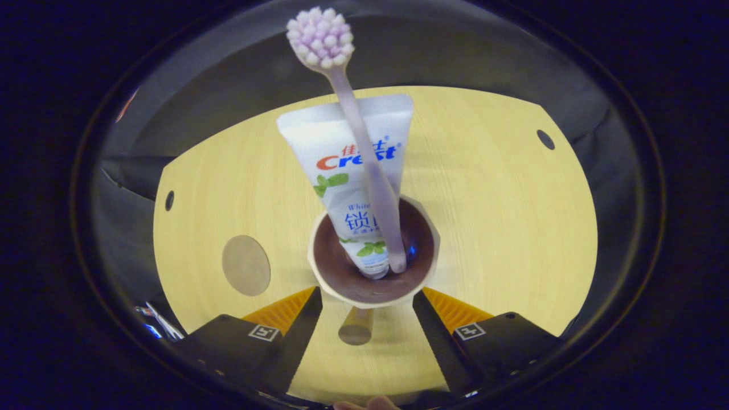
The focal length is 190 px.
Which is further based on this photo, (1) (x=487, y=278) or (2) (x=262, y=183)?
(2) (x=262, y=183)

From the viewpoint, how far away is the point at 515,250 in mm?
167

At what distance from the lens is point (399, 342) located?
0.16m

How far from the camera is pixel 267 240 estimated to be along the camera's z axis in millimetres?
208

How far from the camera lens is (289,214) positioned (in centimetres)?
21.3

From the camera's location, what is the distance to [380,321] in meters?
0.17

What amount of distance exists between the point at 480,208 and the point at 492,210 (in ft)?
0.06

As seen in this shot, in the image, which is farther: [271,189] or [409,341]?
[271,189]

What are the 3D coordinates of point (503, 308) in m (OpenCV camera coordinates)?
(0.171, 0.139, 0.146)

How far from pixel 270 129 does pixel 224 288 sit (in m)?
0.32

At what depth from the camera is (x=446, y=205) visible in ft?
0.64

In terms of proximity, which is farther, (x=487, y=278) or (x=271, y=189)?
(x=271, y=189)

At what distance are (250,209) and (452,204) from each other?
0.881ft

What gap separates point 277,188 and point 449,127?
0.875 ft

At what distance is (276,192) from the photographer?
22.5 cm

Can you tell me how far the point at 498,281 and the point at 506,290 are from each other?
2.2cm

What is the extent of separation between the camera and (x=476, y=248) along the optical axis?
0.581 ft

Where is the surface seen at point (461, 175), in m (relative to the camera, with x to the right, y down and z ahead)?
(0.120, -0.049, 0.204)

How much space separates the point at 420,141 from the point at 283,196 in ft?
0.66

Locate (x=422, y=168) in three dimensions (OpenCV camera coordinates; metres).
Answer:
(0.070, -0.058, 0.212)

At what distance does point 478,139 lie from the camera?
21.9 centimetres
